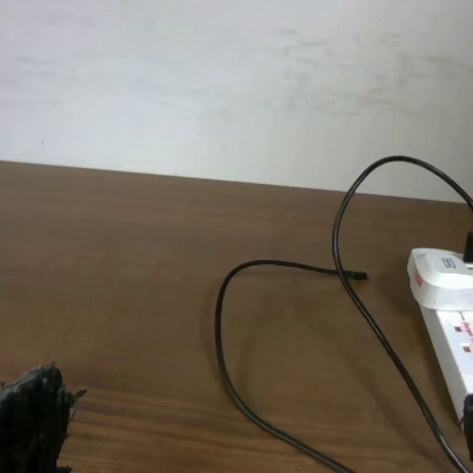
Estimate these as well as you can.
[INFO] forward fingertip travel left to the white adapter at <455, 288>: 0.228 m
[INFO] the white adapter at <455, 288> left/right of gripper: right
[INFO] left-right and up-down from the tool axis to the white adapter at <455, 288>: 0.148 m right, 0.113 m down
